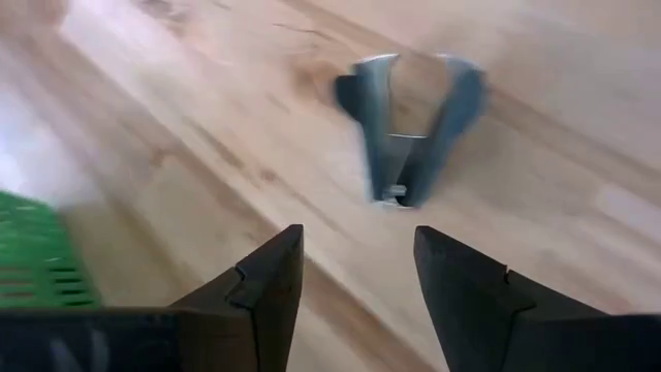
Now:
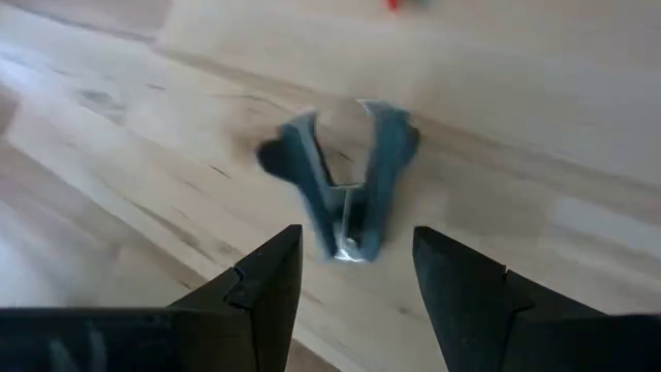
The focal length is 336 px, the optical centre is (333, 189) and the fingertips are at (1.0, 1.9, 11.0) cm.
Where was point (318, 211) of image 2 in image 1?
[371, 155]
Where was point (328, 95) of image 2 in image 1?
[398, 44]
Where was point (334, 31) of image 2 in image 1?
out of view
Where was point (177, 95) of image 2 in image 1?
[241, 18]
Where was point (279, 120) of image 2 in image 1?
[343, 59]
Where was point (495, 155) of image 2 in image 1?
[549, 133]
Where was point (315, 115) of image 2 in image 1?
[394, 58]
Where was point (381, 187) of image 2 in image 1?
[439, 142]
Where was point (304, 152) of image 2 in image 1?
[374, 92]
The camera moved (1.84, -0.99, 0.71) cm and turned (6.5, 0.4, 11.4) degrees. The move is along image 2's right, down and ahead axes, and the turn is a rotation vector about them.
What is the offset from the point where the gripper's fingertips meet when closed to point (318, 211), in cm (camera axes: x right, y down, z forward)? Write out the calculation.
Same point in image 1: (371, 155)
Lens distortion: small
With the camera's turn undone = (371, 155) rotated by (-6.5, -0.4, -11.4) degrees = (365, 186)
Parallax in x = 365 - 318 = 47 px
Pixels from centre = 365 - 333 = 32 px
Depth = (focal length * move right - pixels from centre * move ahead) / parallax = (336 * 1.84 - 32 * 0.71) / 47 = (618.24 - 22.72) / 47 = 595.52 / 47 = 12.7 cm
Right of the camera = (x - centre x) * depth / focal length = (318 - 333) * 12.7 / 336 = -0.6 cm
Down from the camera = (y - centre y) * depth / focal length = (211 - 189) * 12.7 / 336 = 0.8 cm
Offset = (right, down, depth) - fingertips = (-0.6, 0.8, 12.7) - (1.0, 1.9, 11.0) = (-1.6, -1.1, 1.7) cm
Would the fingertips close on that exact spot? no
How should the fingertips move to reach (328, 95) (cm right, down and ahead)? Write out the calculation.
Same point in image 1: (398, 44)
Lens distortion: small
With the camera's turn undone = (398, 44) rotated by (-6.5, -0.4, -11.4) degrees = (368, 78)
Parallax in x = 368 - 328 = 40 px
Pixels from centre = 368 - 333 = 35 px
Depth = (focal length * move right - pixels from centre * move ahead) / parallax = (336 * 1.84 - 35 * 0.71) / 40 = (618.24 - 24.85) / 40 = 593.39 / 40 = 14.8 cm
Right of the camera = (x - centre x) * depth / focal length = (328 - 333) * 14.8 / 336 = -0.2 cm
Down from the camera = (y - centre y) * depth / focal length = (95 - 189) * 14.8 / 336 = -4.1 cm
Offset = (right, down, depth) - fingertips = (-0.2, -4.1, 14.8) - (1.0, 1.9, 11.0) = (-1.2, -6.0, 3.8) cm
Would the fingertips close on that exact spot? no
